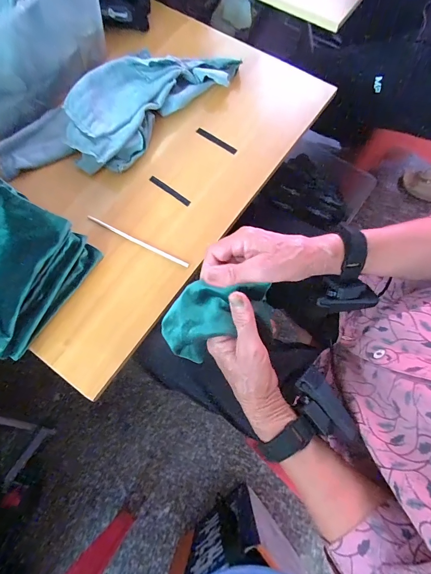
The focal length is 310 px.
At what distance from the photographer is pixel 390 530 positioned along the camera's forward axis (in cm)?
28.4

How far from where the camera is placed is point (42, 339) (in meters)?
0.411

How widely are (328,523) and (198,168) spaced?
460 millimetres

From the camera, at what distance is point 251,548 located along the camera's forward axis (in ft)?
1.553

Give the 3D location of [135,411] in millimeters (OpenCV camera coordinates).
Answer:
(-214, 332, 840)

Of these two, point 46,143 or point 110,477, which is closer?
point 46,143

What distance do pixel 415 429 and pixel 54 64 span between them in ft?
2.103

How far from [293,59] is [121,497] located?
1.177 meters

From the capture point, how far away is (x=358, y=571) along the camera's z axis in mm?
273

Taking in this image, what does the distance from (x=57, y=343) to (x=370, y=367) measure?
38.4 centimetres

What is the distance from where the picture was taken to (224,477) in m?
0.781

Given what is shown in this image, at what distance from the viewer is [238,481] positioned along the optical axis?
2.547 ft

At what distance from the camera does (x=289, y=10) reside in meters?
0.525

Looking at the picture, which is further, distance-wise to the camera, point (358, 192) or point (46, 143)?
point (358, 192)

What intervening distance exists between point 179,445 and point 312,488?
1.900 ft

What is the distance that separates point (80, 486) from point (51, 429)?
0.522 ft

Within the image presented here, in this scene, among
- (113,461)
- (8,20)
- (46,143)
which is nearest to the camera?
(8,20)

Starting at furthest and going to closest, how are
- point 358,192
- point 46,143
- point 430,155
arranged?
1. point 358,192
2. point 430,155
3. point 46,143

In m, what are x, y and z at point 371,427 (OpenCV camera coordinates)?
(0.153, 0.137, 0.306)

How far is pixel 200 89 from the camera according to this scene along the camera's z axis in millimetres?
498

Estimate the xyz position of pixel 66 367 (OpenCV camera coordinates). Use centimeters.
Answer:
(-18.9, 10.2, 40.0)

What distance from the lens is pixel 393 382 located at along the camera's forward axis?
11.58 inches

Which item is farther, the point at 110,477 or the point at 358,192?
the point at 358,192
